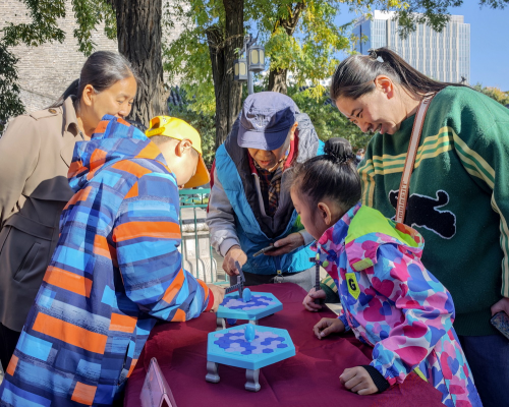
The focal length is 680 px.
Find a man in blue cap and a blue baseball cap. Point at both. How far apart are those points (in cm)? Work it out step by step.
Man in blue cap: pixel (262, 193), depth ~ 255.5 cm
Blue baseball cap: pixel (266, 120), depth ~ 240.6 cm
Offset in the image plane ~ 25.6 cm
Depth offset = 255.5 - 240.6 = 14.9 cm
Total distance = sqrt(offset in the image plane**2 + depth offset**2) = sqrt(25.6**2 + 14.9**2) = 29.6 cm
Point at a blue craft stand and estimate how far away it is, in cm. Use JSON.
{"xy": [246, 351], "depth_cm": 171.5}
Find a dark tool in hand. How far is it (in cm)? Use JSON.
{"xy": [317, 278], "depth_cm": 222.3}
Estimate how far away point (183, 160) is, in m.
2.070
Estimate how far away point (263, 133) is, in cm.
239.9
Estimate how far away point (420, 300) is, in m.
1.727
